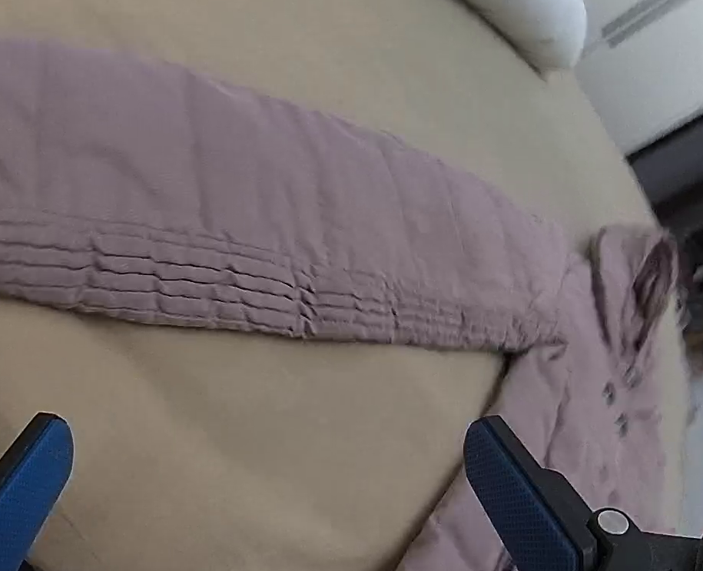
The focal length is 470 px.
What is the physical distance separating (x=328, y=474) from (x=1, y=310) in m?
0.16

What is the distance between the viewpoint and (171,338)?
0.19 meters

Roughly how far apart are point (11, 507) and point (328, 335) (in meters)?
0.18

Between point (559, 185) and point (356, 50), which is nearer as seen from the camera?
point (356, 50)

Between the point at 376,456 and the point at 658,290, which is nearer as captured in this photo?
the point at 376,456

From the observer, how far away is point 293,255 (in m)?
0.22

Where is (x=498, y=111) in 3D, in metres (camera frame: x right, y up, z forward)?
(0.209, 0.235, 0.608)

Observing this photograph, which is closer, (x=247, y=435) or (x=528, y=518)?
(x=528, y=518)

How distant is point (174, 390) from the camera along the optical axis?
0.605 ft

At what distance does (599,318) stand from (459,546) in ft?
1.25

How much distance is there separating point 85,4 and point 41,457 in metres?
0.27

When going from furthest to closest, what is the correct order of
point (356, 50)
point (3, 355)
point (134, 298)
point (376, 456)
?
1. point (356, 50)
2. point (376, 456)
3. point (134, 298)
4. point (3, 355)

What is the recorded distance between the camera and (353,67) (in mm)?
387

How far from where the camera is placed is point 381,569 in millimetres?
214

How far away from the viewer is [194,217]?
196 millimetres

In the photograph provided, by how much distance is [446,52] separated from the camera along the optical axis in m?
0.57

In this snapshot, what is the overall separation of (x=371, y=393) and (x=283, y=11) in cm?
31.4

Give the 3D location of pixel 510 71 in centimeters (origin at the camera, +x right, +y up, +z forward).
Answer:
(29.8, 37.5, 76.5)

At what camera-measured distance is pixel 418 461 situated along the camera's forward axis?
25.1cm

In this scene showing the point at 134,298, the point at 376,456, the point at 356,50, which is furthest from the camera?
the point at 356,50

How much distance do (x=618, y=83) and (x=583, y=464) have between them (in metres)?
2.08

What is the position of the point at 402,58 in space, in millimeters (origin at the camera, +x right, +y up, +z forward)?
(62, 239, 467)

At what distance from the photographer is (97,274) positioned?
16.9cm
